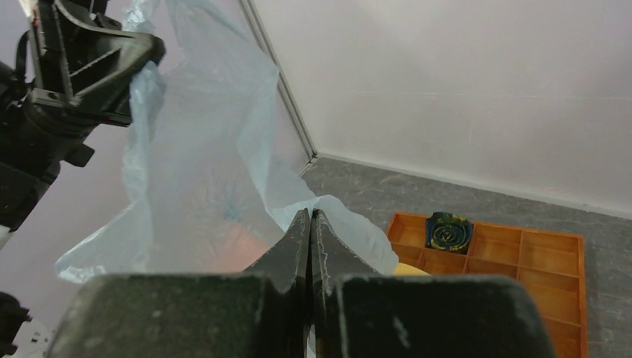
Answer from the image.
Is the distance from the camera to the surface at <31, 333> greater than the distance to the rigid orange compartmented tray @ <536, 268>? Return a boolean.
False
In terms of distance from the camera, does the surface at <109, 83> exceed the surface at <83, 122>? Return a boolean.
False
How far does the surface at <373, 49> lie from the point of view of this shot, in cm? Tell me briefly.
The surface at <373, 49> sits 75.4 cm from the camera.
